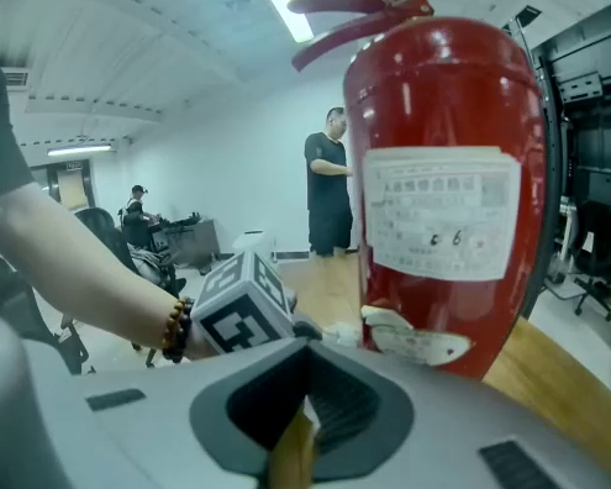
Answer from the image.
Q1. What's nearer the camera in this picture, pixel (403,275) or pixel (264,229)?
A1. Pretty sure it's pixel (403,275).

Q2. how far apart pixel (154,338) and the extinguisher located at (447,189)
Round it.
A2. 26 centimeters or so.

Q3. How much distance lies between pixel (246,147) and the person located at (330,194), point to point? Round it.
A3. They're about 187 centimeters apart.

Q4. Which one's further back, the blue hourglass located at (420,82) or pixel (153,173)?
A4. No blue hourglass in view, so I can't say.

